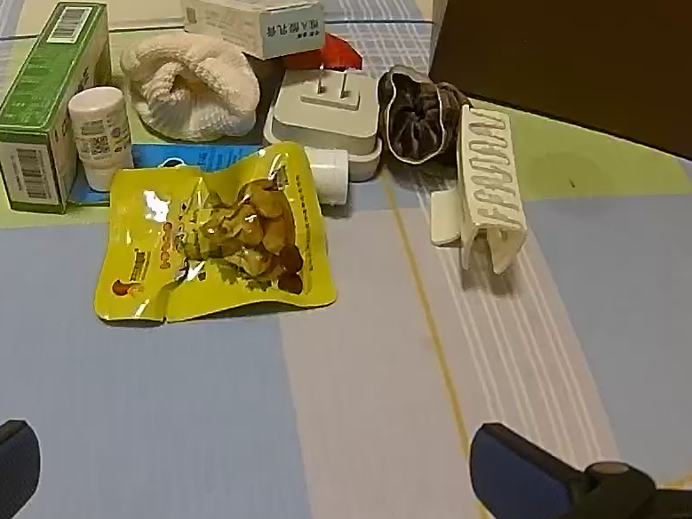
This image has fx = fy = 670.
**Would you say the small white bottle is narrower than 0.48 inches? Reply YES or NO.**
NO

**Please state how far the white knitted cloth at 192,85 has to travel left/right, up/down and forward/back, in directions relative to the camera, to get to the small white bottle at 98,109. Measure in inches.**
left: 1.5 / down: 0.9 / back: 1.9

